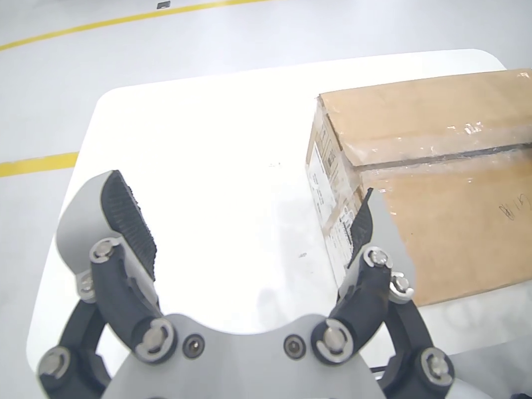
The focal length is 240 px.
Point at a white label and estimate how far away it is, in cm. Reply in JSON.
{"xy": [320, 187], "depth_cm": 33.7}
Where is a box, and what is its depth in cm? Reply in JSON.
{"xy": [479, 203], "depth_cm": 21.3}
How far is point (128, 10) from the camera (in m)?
1.969
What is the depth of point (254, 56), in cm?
154.6
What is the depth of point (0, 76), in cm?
170.5
